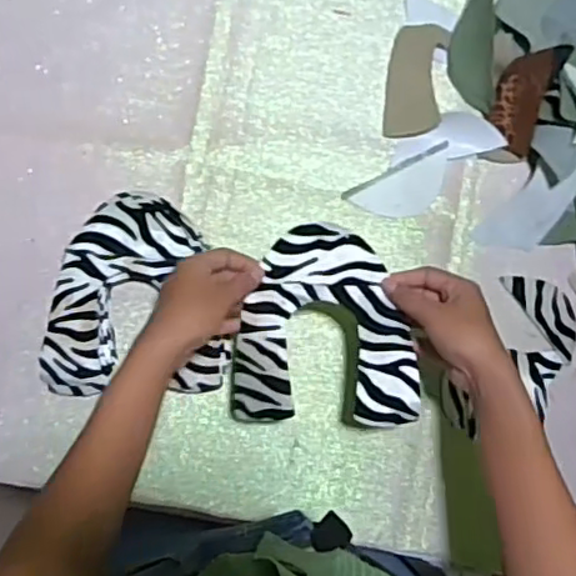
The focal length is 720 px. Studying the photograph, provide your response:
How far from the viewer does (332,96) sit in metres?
0.724

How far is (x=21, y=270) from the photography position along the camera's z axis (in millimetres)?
668

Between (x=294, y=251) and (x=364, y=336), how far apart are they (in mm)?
91

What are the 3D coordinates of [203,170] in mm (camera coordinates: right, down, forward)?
(-81, -110, 698)

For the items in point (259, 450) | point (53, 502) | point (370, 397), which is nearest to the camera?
point (53, 502)

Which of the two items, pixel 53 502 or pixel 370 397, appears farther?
pixel 370 397

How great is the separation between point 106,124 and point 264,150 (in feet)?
0.492

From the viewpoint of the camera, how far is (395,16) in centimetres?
73.6

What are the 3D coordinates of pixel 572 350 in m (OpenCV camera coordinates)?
(0.277, 0.062, 0.706)

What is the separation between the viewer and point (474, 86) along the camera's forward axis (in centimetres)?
72.3

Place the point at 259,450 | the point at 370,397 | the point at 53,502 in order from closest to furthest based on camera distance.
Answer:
the point at 53,502 < the point at 370,397 < the point at 259,450

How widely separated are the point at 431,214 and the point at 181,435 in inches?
12.62

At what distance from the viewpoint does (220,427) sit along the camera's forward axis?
0.670 meters

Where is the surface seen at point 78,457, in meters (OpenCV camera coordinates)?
(-0.131, 0.106, 0.441)

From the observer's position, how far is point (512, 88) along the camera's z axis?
69.6 centimetres

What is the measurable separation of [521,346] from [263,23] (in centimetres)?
40.1

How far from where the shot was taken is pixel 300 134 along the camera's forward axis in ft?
2.346

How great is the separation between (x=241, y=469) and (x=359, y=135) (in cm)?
34.0

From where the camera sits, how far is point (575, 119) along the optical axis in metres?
0.672

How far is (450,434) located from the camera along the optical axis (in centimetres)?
69.0

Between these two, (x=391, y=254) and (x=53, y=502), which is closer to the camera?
(x=53, y=502)

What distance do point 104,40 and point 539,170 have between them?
43.0cm

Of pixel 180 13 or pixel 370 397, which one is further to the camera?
pixel 180 13
